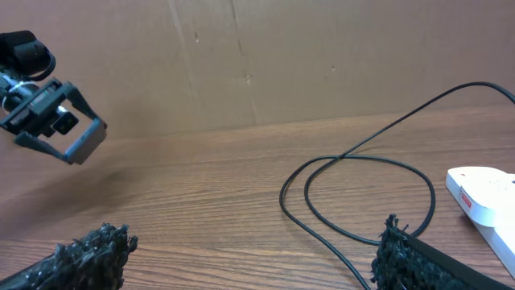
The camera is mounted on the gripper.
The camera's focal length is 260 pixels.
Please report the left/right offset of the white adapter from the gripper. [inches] right: 9.2
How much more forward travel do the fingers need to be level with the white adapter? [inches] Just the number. 6.2
